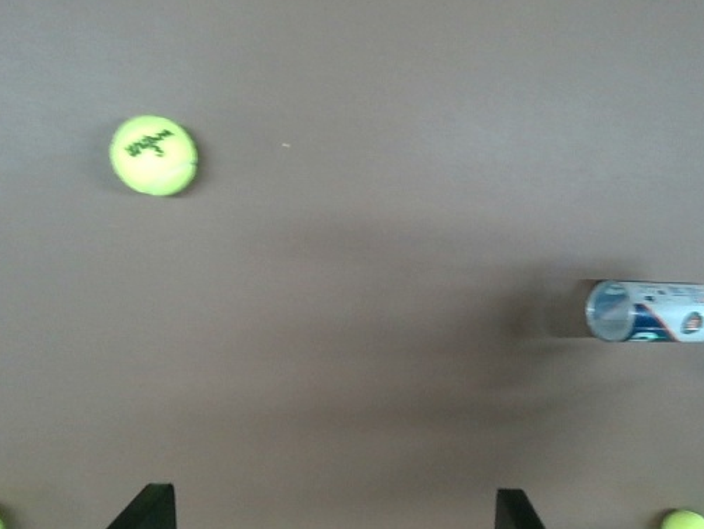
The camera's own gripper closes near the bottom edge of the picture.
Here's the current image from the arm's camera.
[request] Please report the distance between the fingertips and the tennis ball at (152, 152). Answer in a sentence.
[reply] Measured from the fingertips, the tennis ball at (152, 152) is 39 cm away.
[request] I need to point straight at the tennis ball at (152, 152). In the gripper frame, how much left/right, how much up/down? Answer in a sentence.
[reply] It's 17 cm left and 17 cm up in the gripper's frame.
